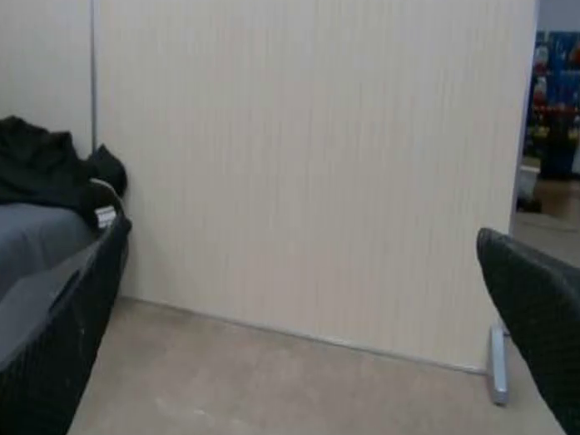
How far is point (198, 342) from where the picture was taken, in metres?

1.20

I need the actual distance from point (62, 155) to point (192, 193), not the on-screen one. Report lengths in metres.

0.43

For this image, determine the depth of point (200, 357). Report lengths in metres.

1.12

